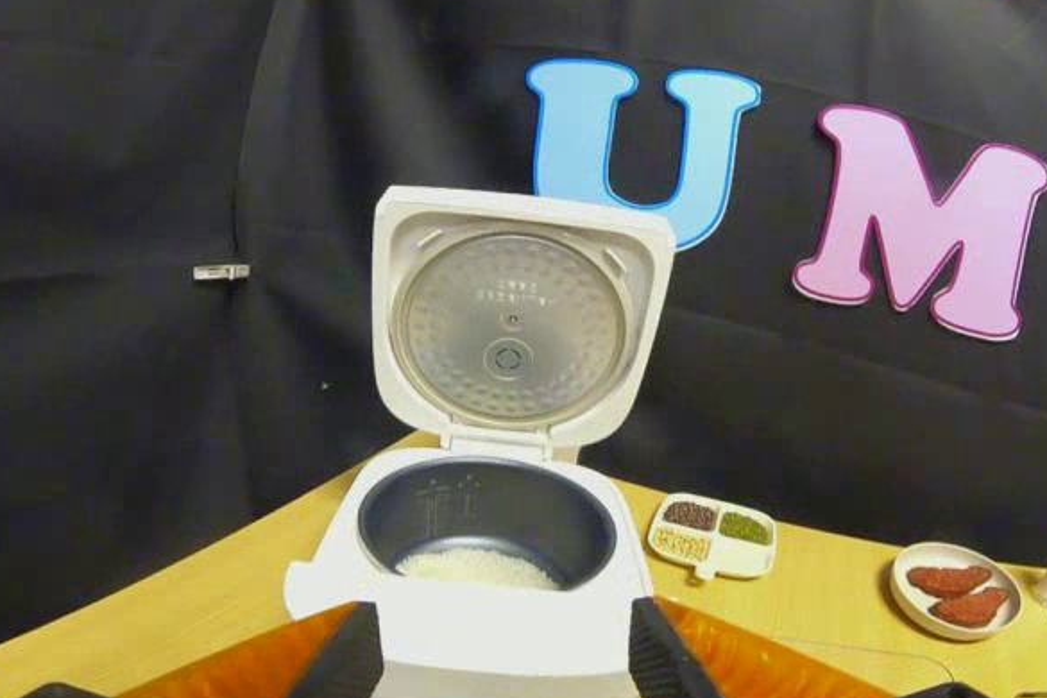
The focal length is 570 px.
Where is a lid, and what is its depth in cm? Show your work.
Location: (516, 278)
Edges: (372, 309), (652, 337)
Apparent size = √((652 - 372)² + (337 - 309)²) = 281 px
Physical size ≈ 23.9 cm
Distance from the camera = focal length · physical size / apparent size = 570 · 23.9 / 281 = 48.5 cm
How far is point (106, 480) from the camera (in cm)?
77.3
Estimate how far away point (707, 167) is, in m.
0.697
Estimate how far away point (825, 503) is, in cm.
70.9
